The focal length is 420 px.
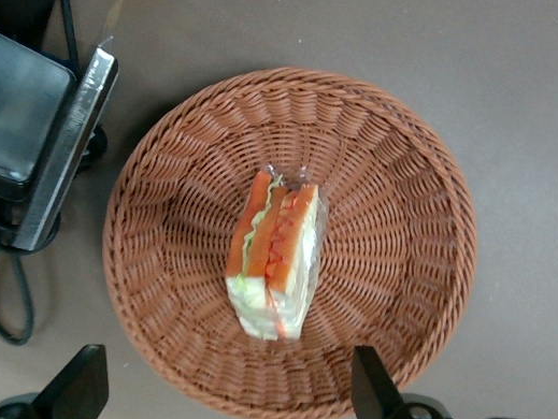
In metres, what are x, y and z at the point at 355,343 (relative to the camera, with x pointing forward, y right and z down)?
(0.385, 0.070, 0.124)

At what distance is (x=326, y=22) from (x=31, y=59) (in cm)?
22.3

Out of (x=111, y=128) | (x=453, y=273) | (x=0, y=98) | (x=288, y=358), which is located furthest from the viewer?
(x=288, y=358)

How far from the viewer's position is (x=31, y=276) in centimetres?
38.2

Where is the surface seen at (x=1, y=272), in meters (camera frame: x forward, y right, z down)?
(0.381, -0.262, 0.059)

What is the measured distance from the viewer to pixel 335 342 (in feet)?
1.264

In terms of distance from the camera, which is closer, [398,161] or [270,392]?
[398,161]

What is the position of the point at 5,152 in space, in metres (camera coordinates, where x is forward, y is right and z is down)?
(0.302, -0.203, -0.043)

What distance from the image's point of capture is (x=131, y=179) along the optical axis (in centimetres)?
31.1

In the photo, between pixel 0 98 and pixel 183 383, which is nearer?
pixel 0 98

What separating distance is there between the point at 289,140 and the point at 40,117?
0.190 m

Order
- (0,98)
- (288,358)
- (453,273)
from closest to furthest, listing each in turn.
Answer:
(0,98)
(453,273)
(288,358)

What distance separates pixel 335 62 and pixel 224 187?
0.139 metres

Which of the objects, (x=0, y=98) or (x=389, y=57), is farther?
(x=389, y=57)

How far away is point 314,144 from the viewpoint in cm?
35.1

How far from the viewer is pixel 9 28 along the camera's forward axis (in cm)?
29.5

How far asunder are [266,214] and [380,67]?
162 mm

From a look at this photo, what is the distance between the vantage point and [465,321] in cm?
40.0

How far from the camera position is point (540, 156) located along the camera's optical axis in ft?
1.210

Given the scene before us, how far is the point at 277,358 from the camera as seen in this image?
1.271 ft

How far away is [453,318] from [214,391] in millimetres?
209

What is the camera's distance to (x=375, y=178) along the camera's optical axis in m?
0.354

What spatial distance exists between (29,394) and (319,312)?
0.290 metres
